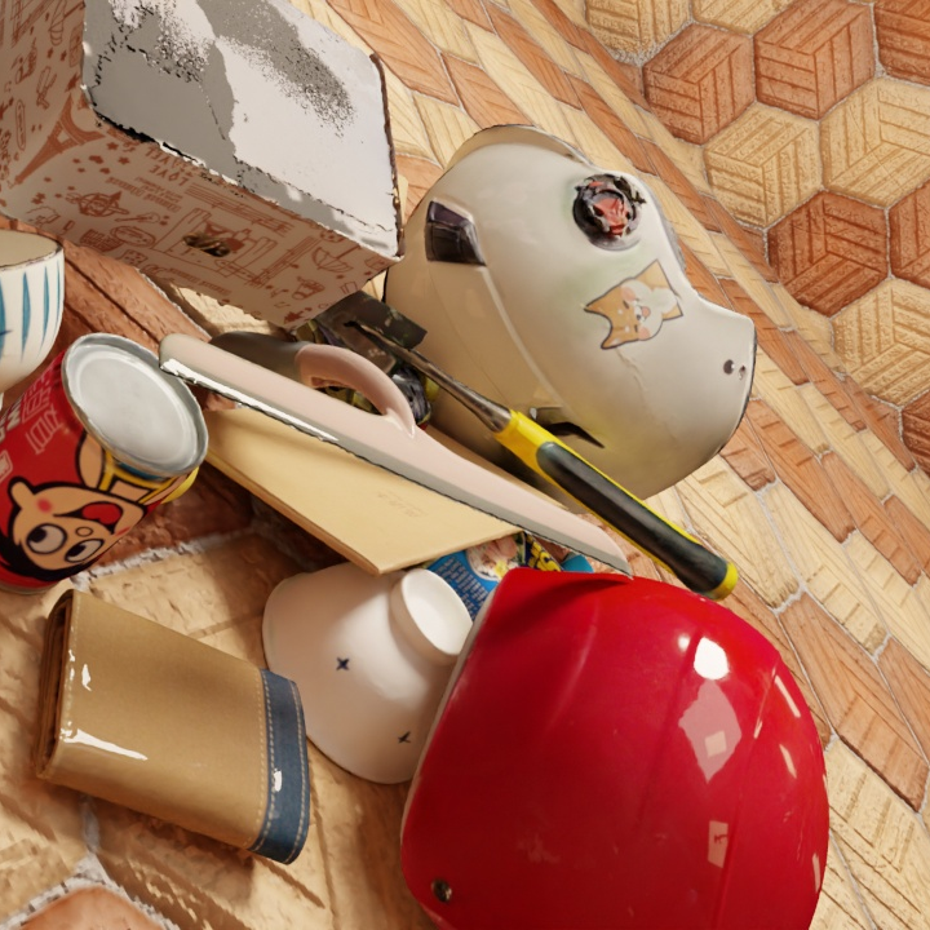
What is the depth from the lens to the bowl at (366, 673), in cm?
58.4
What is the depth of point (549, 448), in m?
0.65
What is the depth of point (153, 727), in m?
0.45
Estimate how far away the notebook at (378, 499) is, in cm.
65.4
